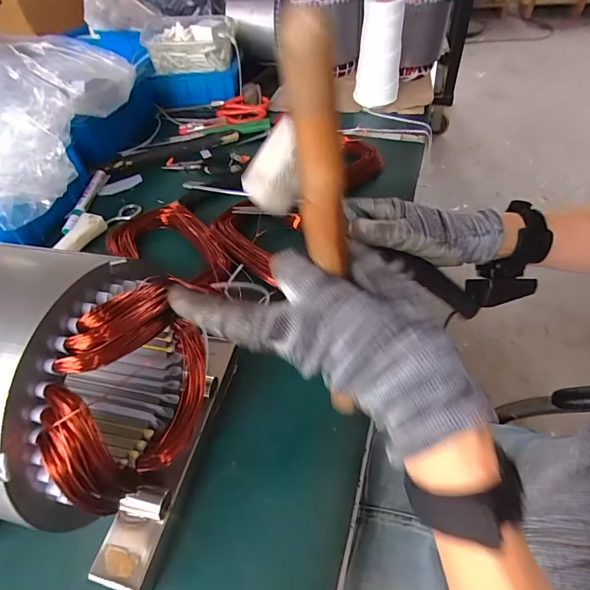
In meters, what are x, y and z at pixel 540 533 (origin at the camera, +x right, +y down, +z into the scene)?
(0.190, 0.185, 0.295)

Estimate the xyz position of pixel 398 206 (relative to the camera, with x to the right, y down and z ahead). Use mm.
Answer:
(96, -82, 351)

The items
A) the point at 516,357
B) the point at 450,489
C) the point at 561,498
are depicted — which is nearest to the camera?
the point at 450,489

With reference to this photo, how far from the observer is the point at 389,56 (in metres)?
0.64

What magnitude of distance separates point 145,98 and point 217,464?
62.5 centimetres

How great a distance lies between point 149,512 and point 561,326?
4.043 ft

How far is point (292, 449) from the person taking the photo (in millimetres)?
319

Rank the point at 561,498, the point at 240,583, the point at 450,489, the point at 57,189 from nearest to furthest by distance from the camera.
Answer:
the point at 450,489 < the point at 240,583 < the point at 561,498 < the point at 57,189

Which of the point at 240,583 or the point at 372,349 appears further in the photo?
the point at 240,583

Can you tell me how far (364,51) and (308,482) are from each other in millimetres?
639

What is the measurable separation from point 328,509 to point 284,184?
0.836 feet

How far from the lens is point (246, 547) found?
0.920ft

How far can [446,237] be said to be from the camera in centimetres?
33.9

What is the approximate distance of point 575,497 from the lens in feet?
0.95

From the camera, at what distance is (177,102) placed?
711 millimetres

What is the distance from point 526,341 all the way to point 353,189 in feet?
2.93

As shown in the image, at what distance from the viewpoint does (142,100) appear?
0.65 m

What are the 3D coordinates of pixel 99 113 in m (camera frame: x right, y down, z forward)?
(-0.279, -0.259, 0.543)

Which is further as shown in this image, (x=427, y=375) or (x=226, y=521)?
(x=226, y=521)

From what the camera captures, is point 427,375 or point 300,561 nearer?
point 427,375

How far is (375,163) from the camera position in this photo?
1.876 ft

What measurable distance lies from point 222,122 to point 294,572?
64.6 cm

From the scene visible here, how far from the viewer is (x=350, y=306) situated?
0.646ft
